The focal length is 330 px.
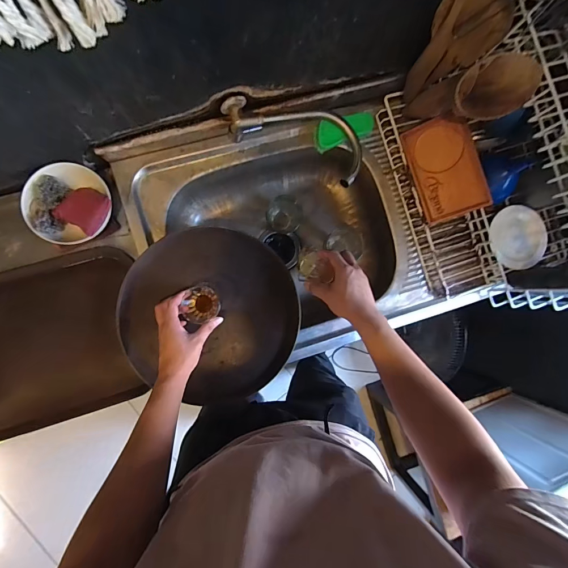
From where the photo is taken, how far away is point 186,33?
1.397 ft

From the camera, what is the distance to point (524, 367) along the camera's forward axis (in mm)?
963

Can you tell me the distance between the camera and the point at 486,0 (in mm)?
473

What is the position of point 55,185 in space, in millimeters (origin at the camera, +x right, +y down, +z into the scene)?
(-421, -182, 614)

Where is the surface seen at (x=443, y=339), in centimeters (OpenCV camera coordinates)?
(49.8, 17.2, 103.9)

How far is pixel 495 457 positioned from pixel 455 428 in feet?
0.145

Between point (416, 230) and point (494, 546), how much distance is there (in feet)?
1.863

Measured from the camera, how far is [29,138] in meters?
0.540

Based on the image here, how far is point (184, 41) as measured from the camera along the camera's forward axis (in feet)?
1.429

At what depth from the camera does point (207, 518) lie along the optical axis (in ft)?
1.066

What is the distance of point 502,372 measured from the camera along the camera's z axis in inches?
40.62

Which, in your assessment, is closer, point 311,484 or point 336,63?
point 311,484

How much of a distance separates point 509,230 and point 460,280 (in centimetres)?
14.1

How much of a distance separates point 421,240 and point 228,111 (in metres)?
0.463

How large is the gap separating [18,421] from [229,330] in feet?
1.509

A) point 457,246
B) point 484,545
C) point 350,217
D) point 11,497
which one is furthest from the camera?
point 11,497

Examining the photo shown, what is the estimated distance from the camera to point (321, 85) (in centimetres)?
62.4

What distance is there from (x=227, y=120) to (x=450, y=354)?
35.56 inches

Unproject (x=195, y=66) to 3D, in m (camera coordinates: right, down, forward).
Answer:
(-0.130, -0.317, 0.486)

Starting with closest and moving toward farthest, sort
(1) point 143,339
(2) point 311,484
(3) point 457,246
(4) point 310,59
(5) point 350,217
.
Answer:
(2) point 311,484
(4) point 310,59
(1) point 143,339
(3) point 457,246
(5) point 350,217

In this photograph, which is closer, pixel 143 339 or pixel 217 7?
pixel 217 7

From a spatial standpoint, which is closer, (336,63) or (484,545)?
(484,545)

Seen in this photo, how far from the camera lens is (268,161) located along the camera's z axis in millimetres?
789
